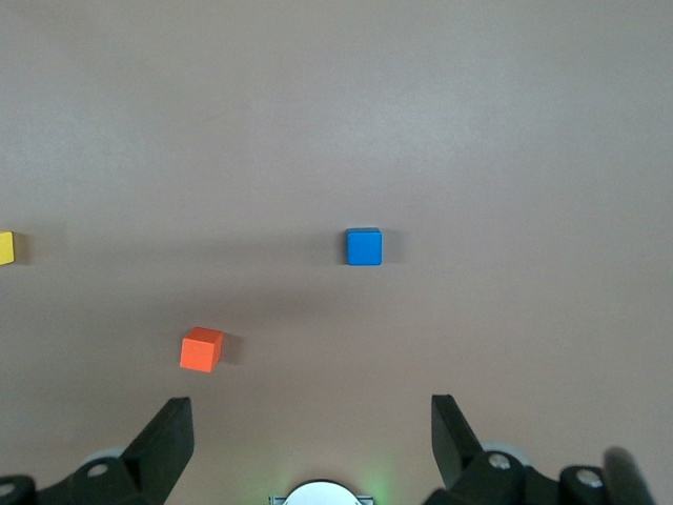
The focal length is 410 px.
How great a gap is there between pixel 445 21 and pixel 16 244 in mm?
746

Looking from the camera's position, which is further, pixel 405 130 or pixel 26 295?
pixel 26 295

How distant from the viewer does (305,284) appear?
0.654 m

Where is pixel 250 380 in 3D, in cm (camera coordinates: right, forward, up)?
(-14.9, 68.7, -21.3)

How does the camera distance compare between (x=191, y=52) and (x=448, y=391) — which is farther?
(x=448, y=391)

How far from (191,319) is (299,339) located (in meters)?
0.180

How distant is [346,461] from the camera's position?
71.3 centimetres

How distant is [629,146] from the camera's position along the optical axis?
604 mm

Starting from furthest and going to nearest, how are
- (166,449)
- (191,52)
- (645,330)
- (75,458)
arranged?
(75,458), (645,330), (191,52), (166,449)

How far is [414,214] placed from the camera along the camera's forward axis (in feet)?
2.065

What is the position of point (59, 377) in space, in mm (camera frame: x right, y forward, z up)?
(-480, 692, -211)

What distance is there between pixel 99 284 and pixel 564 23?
81.1cm

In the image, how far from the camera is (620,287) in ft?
2.115

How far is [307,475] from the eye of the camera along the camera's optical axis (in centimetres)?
71.9

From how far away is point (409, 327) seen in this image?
664 millimetres

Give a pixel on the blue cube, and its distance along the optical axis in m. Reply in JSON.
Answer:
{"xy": [363, 246], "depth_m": 0.592}

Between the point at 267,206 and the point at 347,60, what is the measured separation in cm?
24.5

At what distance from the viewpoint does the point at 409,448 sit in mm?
706
